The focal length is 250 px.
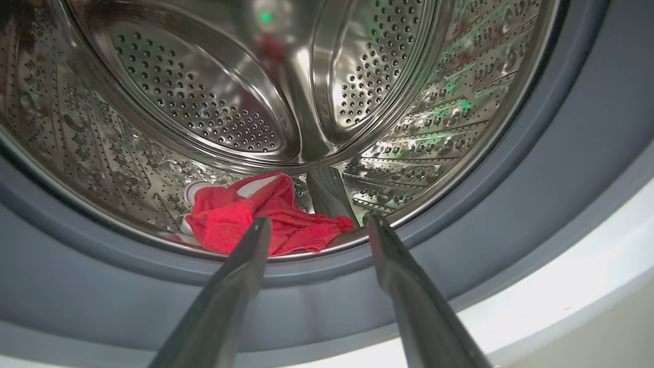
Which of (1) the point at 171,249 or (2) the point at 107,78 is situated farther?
(2) the point at 107,78

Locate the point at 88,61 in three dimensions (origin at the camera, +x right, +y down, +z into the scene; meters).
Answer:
(-0.245, -0.123, 0.247)

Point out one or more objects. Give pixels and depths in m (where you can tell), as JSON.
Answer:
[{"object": "drum", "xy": [204, 102]}, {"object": "grey rubber gasket", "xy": [76, 266], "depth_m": 0.140}, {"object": "clothes", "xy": [225, 225]}]

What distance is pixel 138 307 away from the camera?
0.149m

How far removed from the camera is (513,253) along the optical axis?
0.143m

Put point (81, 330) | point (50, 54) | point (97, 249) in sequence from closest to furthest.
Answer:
point (81, 330) < point (97, 249) < point (50, 54)

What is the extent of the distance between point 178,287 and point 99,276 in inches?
1.83

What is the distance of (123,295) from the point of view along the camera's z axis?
0.489 feet

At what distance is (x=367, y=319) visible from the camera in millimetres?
177

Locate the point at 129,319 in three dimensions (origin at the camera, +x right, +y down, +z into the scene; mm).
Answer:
(-113, 81, 141)

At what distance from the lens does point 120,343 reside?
13.0 centimetres

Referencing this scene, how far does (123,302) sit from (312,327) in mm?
121

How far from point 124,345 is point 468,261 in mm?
209

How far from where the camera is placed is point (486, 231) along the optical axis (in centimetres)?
16.1

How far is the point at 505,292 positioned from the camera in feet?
0.467

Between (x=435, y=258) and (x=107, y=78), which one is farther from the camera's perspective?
(x=107, y=78)

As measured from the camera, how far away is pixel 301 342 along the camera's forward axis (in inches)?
6.75

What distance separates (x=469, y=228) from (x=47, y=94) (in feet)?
1.209
